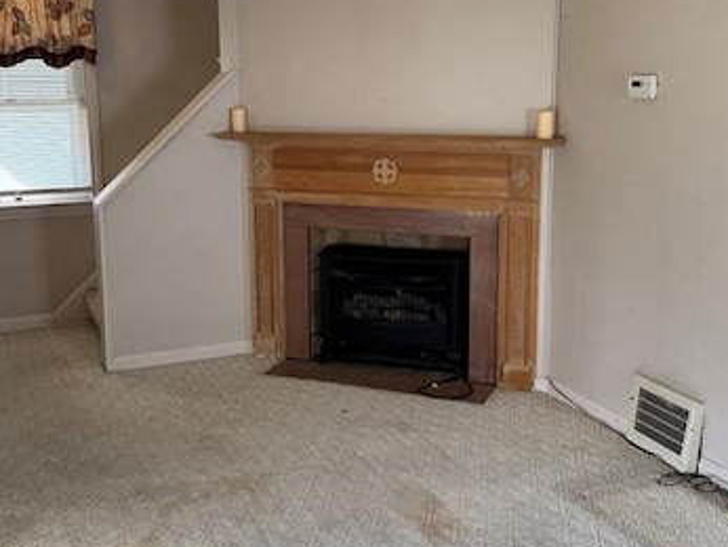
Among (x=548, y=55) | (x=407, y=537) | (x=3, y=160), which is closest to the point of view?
(x=407, y=537)

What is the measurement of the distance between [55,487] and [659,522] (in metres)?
2.18

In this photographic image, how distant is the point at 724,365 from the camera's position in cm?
334

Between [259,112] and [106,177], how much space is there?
1.30 meters

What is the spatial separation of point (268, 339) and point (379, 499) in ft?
5.62

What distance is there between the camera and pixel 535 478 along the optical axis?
3468 millimetres

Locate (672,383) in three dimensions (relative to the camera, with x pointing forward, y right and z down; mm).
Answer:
(3589, 1202, 427)

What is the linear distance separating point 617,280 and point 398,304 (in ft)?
3.88

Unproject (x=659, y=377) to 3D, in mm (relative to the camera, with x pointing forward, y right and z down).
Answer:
(3650, 1173, 410)

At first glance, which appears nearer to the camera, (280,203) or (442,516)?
(442,516)

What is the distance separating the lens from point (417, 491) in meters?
3.35

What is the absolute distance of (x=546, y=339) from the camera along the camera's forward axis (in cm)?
435

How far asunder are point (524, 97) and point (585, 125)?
360mm

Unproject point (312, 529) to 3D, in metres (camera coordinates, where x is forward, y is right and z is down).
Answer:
(3.07, -0.18, 0.86)

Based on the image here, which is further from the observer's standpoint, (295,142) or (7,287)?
(7,287)

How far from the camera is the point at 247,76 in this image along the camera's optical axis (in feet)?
15.0

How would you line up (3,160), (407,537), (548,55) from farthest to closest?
(3,160)
(548,55)
(407,537)

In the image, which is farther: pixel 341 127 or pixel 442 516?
pixel 341 127

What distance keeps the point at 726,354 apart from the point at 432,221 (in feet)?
5.11

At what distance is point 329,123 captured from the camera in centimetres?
450

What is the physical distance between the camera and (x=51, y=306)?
5453 millimetres

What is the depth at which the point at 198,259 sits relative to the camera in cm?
470

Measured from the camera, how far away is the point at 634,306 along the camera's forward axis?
3.75m
